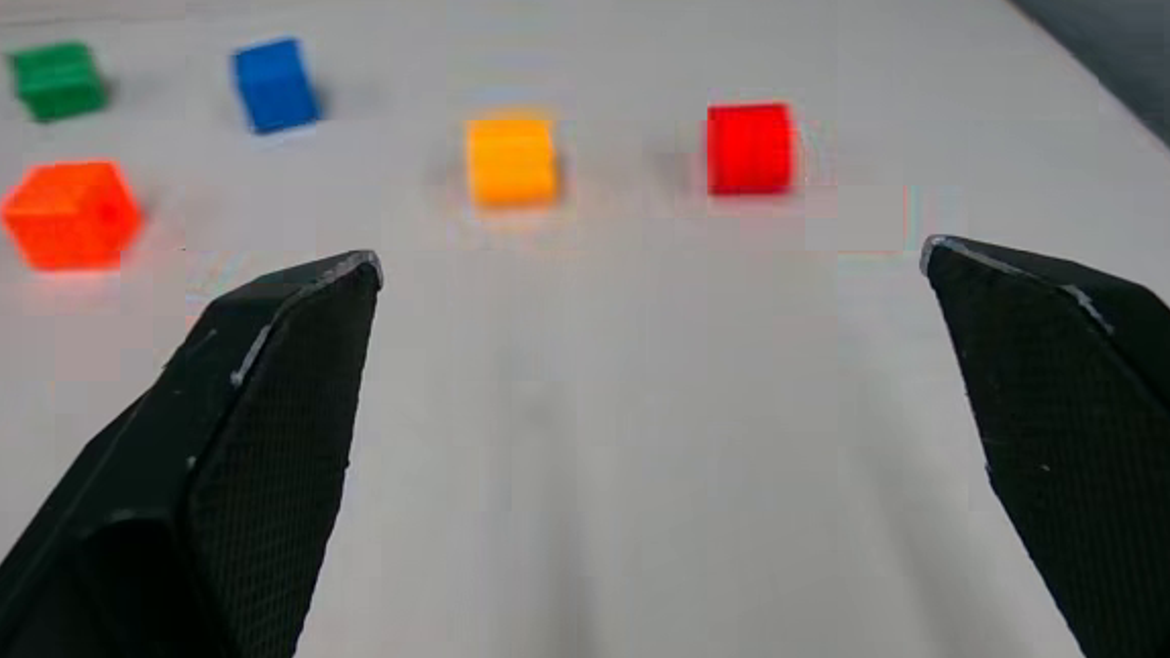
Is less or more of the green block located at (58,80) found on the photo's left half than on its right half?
more

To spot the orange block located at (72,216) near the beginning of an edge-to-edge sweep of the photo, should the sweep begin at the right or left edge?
left

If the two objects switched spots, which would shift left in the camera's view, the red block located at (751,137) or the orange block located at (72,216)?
the red block

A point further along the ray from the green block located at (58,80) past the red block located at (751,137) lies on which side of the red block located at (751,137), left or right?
right

